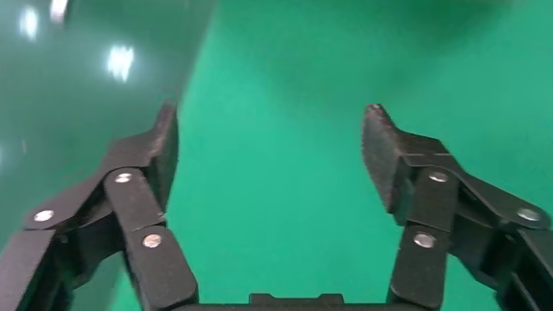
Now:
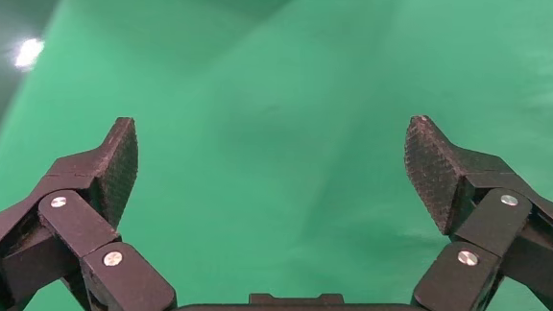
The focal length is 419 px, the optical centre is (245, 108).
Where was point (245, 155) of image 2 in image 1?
hidden
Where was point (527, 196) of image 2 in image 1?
on the gripper
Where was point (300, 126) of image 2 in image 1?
[511, 148]
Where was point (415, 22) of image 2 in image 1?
out of view
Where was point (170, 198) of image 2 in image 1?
[352, 233]
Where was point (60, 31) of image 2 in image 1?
[202, 59]
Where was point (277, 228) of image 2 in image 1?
hidden
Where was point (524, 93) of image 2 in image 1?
out of view
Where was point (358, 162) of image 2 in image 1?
out of view
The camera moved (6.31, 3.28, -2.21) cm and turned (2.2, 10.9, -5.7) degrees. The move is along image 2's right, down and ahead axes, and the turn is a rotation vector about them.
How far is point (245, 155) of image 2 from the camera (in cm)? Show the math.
Same point in image 1: hidden, so can't triangulate
Depth by eye ≈ 28.6 cm
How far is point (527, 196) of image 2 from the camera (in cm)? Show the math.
Same point in image 1: it moves with the camera, so can't triangulate
Depth by eye ≈ 10.5 cm
